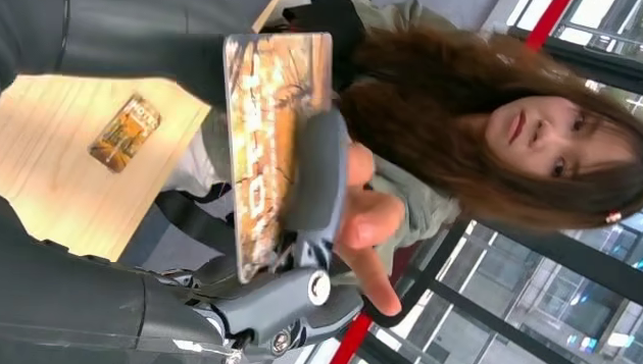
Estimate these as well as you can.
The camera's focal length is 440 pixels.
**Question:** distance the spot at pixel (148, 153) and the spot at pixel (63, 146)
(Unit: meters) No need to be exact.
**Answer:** 0.12

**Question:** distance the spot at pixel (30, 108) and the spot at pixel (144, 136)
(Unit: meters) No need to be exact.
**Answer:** 0.15

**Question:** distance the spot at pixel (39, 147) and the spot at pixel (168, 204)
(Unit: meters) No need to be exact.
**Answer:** 0.42

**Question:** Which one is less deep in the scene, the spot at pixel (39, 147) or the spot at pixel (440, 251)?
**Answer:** spot at pixel (39, 147)

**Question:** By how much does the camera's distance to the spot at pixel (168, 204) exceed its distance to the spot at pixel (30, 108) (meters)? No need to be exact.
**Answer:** 0.44

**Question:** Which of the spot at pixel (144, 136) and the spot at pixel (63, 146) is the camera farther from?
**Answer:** spot at pixel (144, 136)

